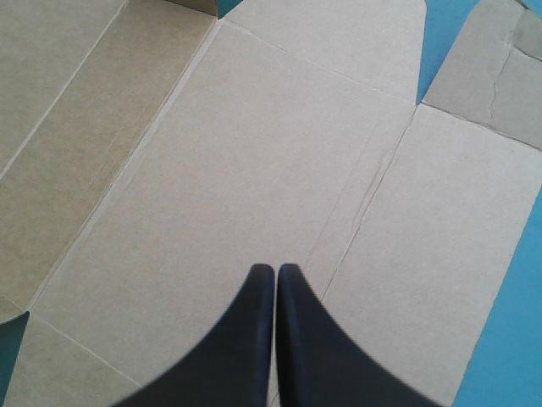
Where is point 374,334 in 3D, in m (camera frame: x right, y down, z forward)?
(0.070, 0.100, 0.281)

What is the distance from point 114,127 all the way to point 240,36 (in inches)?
5.21

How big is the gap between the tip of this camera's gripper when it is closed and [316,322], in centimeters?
3.6

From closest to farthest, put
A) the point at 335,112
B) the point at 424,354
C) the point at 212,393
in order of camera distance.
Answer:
1. the point at 212,393
2. the point at 424,354
3. the point at 335,112

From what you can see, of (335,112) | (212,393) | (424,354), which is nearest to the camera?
(212,393)

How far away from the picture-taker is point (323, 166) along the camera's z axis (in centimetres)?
32.0

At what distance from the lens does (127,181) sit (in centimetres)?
33.8

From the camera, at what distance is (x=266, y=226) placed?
311mm

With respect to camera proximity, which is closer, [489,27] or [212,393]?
[212,393]

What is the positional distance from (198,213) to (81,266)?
9.8 centimetres

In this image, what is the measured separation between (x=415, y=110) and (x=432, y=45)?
59mm

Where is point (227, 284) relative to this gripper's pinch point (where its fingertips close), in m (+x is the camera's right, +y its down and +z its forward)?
(-0.032, 0.041, 0.181)

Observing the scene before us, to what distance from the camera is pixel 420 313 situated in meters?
0.28

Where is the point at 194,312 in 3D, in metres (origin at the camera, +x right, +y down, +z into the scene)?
(-0.054, 0.092, 0.300)

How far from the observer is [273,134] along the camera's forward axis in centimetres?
33.3

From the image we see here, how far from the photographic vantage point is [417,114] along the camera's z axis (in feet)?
1.06

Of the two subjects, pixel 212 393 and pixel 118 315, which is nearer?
pixel 212 393

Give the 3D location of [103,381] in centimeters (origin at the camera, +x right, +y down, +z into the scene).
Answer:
(-11.6, 13.8, 29.5)

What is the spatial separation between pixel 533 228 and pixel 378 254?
104 mm

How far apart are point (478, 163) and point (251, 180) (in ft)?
0.55

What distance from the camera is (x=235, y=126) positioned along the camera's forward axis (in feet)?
1.11

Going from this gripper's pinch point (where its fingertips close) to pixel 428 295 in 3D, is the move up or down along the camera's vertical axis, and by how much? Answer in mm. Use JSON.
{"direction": "down", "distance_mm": 43}

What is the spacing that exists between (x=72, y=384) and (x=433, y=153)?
307 millimetres

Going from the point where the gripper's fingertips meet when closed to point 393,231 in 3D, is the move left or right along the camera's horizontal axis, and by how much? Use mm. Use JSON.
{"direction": "right", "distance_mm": 87}

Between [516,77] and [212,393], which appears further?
[516,77]

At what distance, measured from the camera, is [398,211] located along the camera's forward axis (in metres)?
0.30

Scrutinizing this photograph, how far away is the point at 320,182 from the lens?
0.32 meters
